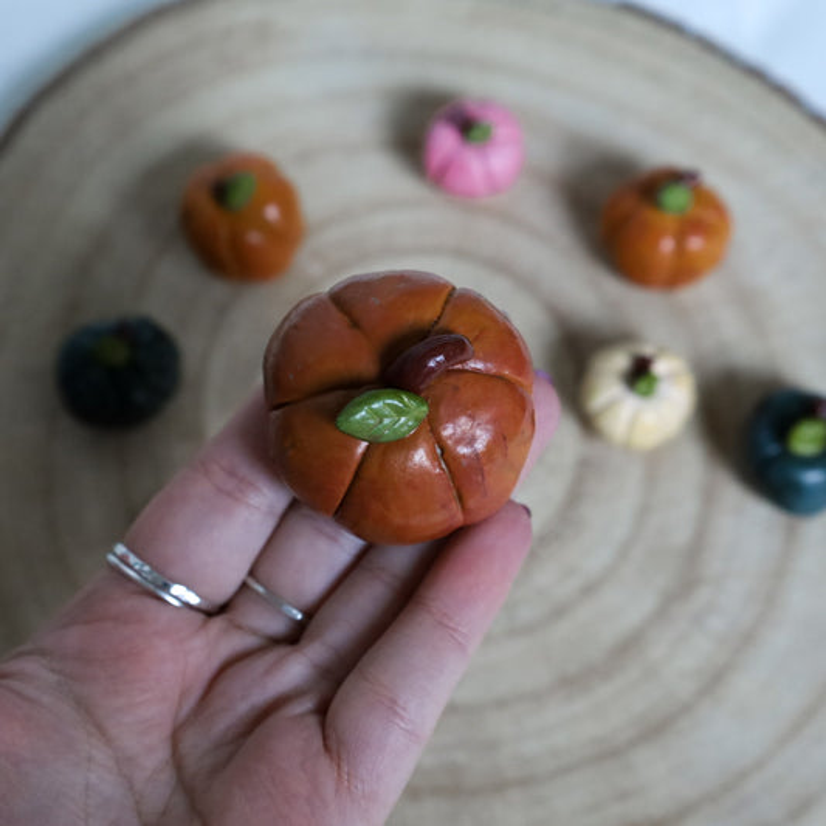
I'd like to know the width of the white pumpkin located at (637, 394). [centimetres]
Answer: 2.3 centimetres.
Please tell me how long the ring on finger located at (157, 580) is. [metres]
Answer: 0.021 metres.
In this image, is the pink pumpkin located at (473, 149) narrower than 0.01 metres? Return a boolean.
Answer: False
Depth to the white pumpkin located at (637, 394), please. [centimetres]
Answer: 26.5 centimetres.
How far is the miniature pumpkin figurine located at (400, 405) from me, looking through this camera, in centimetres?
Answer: 19.0 centimetres.
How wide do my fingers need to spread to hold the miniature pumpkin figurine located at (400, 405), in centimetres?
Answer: 4.3 centimetres.
